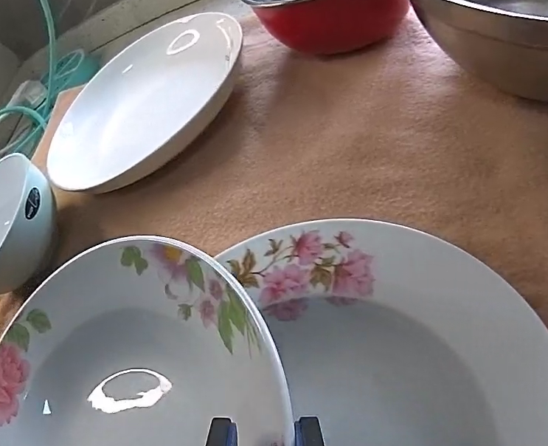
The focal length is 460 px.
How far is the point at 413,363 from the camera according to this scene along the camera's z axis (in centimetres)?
15.4

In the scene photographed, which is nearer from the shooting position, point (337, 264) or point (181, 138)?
point (337, 264)

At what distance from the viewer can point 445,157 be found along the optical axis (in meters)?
0.206

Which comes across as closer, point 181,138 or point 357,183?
point 357,183

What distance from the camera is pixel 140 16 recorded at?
0.550 metres

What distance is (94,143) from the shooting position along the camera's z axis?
35.5cm

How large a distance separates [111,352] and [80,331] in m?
0.019

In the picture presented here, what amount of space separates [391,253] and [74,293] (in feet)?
0.445

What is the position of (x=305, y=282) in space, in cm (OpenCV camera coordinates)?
(1.3, 2.4, 18.2)

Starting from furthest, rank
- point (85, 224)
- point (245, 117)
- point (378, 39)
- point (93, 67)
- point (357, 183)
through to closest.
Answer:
point (93, 67), point (85, 224), point (245, 117), point (378, 39), point (357, 183)

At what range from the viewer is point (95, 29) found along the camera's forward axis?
57.2cm

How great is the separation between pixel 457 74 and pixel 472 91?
0.019 meters

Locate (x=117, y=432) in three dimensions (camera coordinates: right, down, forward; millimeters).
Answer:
(-66, 85, 167)

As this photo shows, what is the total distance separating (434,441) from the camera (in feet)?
0.448

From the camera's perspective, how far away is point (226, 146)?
28.1 centimetres

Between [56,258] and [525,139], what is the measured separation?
310 mm

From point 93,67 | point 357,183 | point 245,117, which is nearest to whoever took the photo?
point 357,183

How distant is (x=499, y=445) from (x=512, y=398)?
1.6cm

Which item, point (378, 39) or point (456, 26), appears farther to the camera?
point (378, 39)

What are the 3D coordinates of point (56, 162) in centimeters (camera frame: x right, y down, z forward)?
(-16.8, -5.3, 32.8)

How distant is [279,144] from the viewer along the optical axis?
260 millimetres

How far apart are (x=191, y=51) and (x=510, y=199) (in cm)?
27.1

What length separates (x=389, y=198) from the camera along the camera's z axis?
21.2cm
